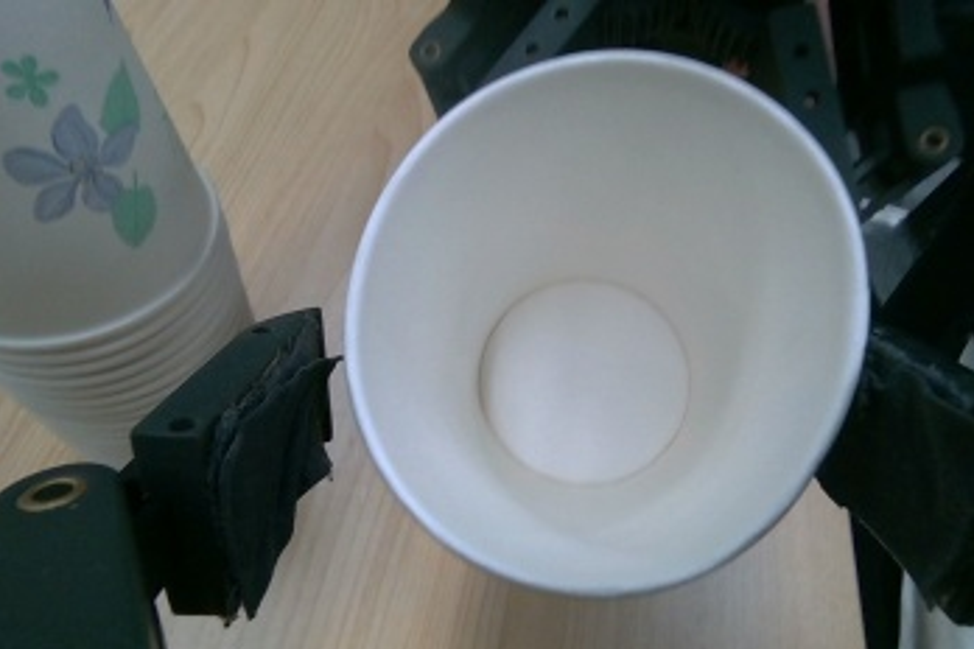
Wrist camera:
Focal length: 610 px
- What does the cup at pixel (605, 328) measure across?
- 6.7cm
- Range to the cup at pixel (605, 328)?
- 11.9cm
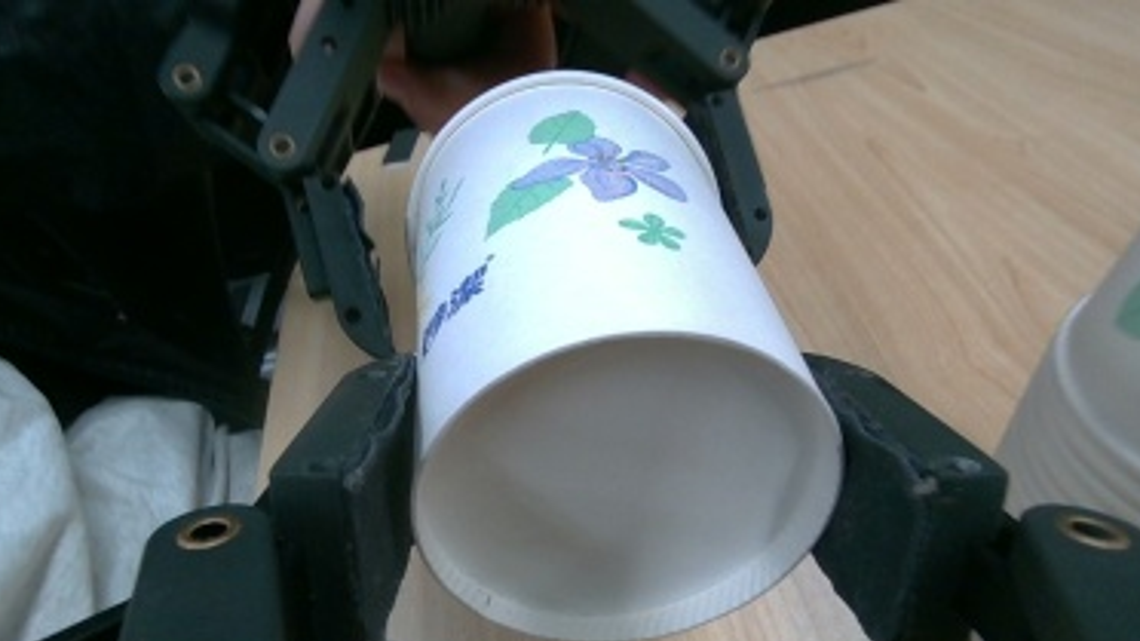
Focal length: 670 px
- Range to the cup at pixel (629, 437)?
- 7.6cm
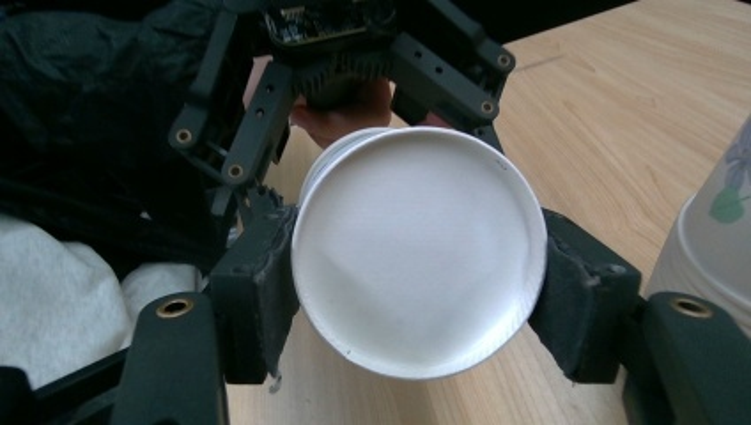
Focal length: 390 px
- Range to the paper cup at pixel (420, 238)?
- 8.3cm
